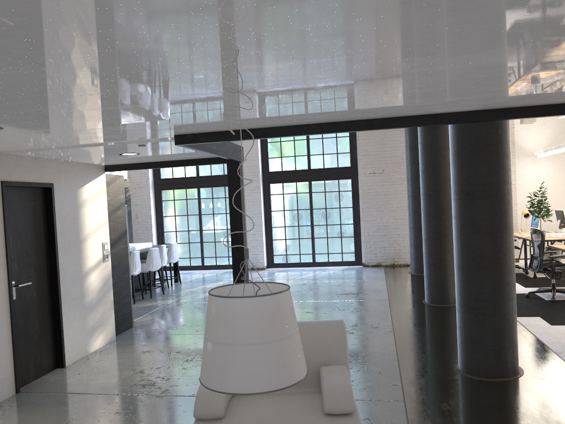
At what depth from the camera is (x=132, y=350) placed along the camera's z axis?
589 centimetres

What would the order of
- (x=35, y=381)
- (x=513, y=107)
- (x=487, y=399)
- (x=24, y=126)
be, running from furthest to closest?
(x=35, y=381)
(x=487, y=399)
(x=513, y=107)
(x=24, y=126)

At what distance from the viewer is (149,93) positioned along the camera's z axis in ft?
8.45

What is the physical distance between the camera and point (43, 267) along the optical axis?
5.20 m

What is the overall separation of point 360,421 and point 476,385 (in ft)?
6.28

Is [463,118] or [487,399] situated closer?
[463,118]

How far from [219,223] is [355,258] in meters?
3.68

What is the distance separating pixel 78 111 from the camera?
2.93 meters

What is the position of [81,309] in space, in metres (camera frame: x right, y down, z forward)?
(-2.35, 1.05, 5.73)

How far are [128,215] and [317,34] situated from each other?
32.3 feet

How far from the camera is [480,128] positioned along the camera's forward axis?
4.32 m

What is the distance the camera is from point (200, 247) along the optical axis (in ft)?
43.3

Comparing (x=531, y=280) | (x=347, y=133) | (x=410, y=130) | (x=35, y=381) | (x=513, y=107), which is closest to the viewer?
(x=513, y=107)

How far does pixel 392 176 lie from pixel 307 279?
133 inches

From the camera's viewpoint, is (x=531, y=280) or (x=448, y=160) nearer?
(x=448, y=160)

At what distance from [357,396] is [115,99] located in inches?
120

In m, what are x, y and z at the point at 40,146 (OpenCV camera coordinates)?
(-2.13, -0.65, 4.30)

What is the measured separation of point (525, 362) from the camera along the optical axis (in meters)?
4.77

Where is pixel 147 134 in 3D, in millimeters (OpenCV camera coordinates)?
(-1103, -688, 3984)

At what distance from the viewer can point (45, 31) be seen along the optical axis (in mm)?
1631

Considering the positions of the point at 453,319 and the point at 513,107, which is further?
the point at 453,319

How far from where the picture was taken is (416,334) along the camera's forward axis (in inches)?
234

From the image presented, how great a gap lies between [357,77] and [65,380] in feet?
14.0
